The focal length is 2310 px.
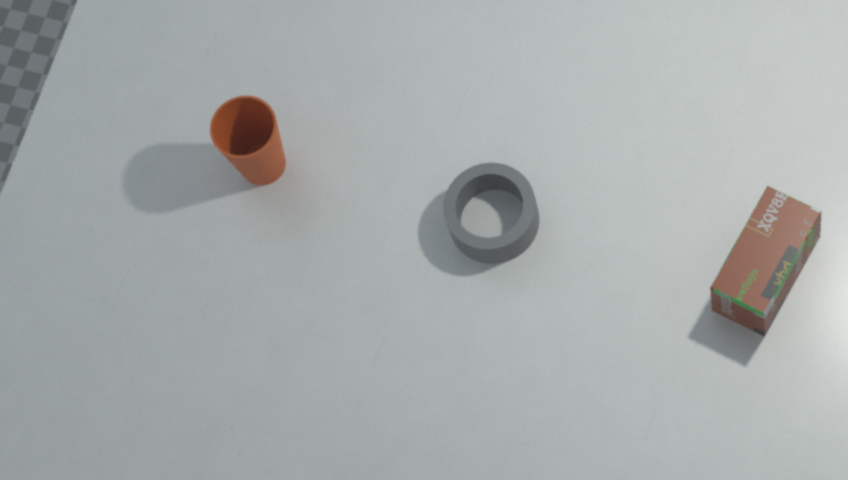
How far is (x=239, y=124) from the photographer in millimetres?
2637

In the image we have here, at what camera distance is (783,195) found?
2.49 m

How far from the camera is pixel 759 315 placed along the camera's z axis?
2465 millimetres

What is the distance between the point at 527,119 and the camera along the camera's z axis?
265.5 cm

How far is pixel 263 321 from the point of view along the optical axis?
8.573 ft

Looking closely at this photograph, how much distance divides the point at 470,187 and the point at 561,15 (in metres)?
0.25

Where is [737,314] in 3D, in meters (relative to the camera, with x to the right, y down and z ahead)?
(0.339, 0.081, 2.503)

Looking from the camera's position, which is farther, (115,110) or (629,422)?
(115,110)

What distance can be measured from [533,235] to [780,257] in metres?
0.29

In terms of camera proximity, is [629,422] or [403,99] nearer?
[629,422]

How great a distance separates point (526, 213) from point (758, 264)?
0.27 metres

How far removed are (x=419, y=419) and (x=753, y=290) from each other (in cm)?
39.3

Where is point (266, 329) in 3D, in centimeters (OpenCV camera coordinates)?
(-17.8, 10.1, 260.9)

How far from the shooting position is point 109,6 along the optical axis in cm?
278.5

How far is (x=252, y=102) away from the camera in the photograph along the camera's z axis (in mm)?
2599

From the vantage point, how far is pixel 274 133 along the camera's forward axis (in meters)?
2.57

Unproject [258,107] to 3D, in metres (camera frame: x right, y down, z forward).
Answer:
(-0.186, -0.149, 2.606)

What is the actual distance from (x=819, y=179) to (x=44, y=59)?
161.3 cm

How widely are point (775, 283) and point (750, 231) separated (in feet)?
0.21

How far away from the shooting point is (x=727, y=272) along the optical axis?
247.2 centimetres
